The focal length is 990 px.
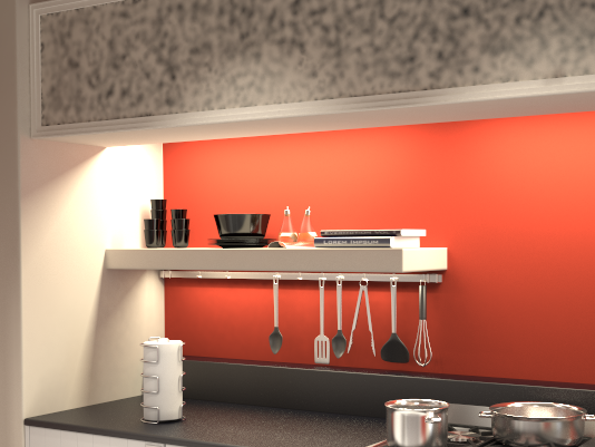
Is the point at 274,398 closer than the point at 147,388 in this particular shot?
No

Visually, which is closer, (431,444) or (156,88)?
(431,444)

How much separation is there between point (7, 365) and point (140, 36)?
52.8 inches

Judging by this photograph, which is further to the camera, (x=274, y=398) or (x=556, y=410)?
(x=274, y=398)

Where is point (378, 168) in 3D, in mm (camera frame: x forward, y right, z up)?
(3848, 314, 211)

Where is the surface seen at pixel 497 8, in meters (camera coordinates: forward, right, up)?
(2.80, 0.56, 0.60)

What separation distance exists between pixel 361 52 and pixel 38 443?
6.20 ft

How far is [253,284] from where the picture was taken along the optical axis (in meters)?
4.16

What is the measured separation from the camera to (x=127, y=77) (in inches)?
139

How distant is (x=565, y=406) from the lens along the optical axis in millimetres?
3256

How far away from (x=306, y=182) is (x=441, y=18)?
1263mm

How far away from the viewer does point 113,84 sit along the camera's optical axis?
11.7ft

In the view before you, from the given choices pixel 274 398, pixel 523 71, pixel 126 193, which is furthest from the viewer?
pixel 126 193

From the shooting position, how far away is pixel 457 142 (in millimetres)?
3673

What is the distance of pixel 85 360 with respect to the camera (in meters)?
3.99

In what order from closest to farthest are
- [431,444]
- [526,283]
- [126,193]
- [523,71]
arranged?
[523,71], [431,444], [526,283], [126,193]

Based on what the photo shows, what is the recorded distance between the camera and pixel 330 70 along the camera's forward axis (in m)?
3.09

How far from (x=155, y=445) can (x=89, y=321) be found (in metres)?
0.83

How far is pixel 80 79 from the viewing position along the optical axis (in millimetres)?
3659

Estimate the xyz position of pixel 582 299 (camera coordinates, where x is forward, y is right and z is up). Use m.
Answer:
(3.41, 0.99, -0.26)

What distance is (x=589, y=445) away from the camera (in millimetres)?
3017

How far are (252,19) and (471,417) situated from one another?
1566 millimetres

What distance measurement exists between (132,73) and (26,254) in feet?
2.67
